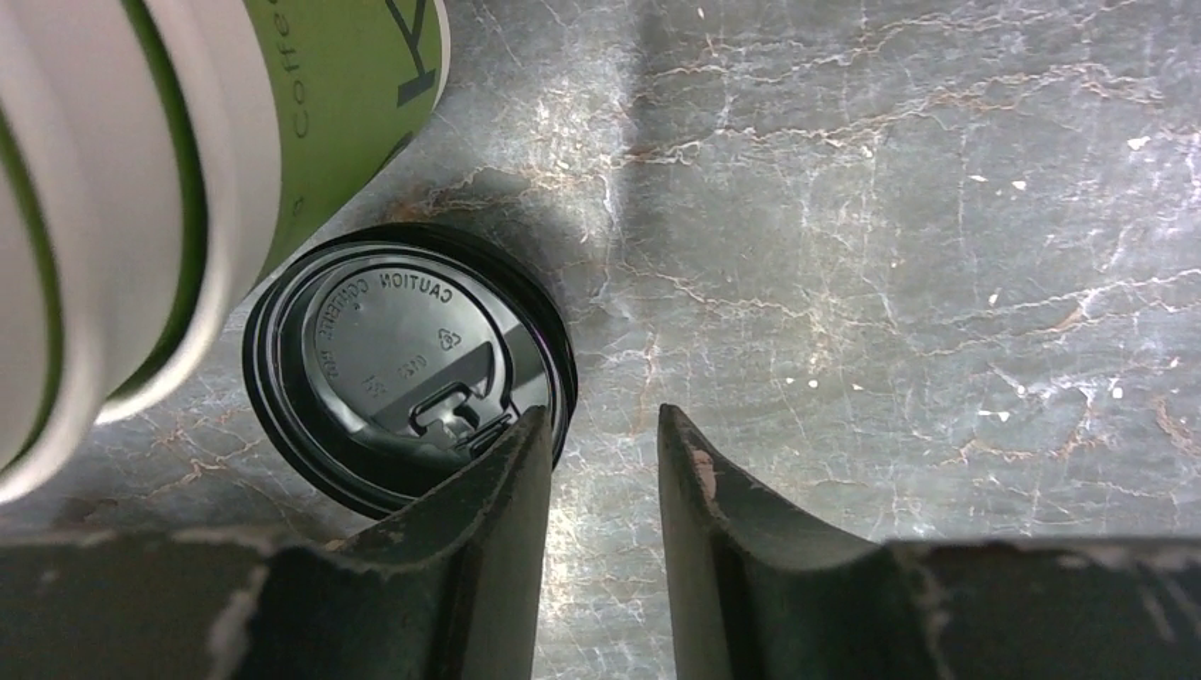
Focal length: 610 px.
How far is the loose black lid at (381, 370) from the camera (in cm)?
17.7
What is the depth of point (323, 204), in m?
0.113
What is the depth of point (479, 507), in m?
0.086
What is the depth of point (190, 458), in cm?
24.5
